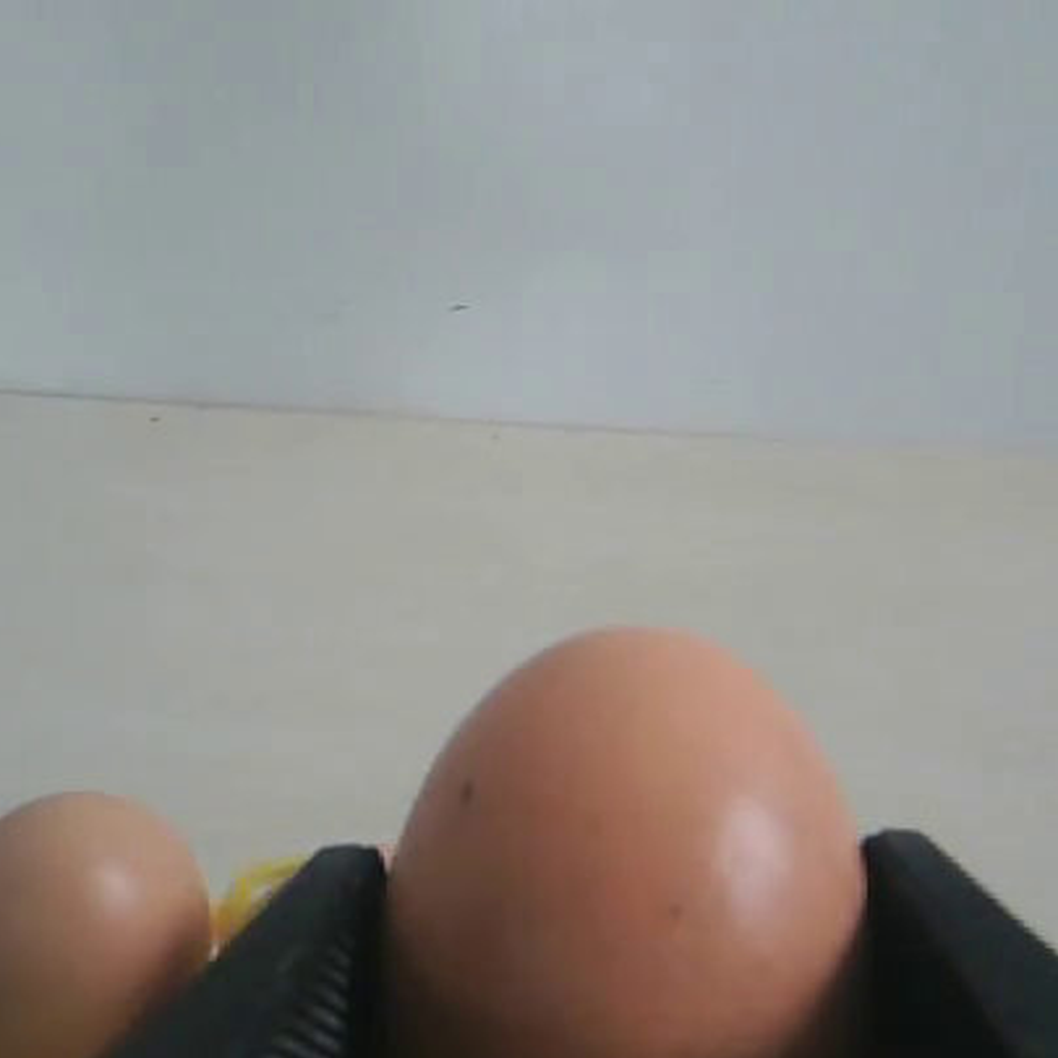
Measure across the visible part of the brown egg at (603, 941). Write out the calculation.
True size ≈ 3.8 cm
Edge pixels: (387, 941), (858, 941)
Apparent size = 858 - 387 = 471 px
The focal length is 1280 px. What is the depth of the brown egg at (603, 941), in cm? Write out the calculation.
Distance from the camera = focal length × true size / apparent size = 1280 × 3.8 / 471 = 10.3 cm
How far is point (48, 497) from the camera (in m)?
0.405
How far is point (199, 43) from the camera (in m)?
0.392
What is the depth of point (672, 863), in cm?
9.8
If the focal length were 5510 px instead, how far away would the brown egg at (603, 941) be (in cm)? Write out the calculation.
Distance from the camera = focal length × true size / apparent size = 5510 × 3.8 / 471 = 44.5 cm
